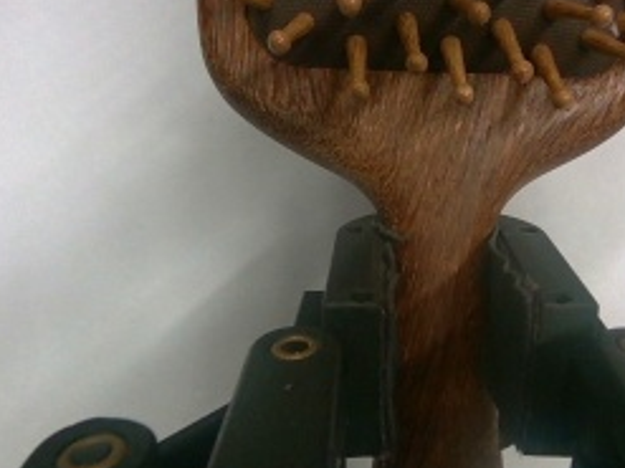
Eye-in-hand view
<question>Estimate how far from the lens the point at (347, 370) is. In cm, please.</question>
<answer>7.4</answer>
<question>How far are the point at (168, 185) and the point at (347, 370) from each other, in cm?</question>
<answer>10.4</answer>
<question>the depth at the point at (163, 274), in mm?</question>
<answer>155</answer>
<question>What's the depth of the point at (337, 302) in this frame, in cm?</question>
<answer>7.3</answer>
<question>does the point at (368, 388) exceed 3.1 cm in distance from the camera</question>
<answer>yes</answer>
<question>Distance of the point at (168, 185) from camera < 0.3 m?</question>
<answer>yes</answer>
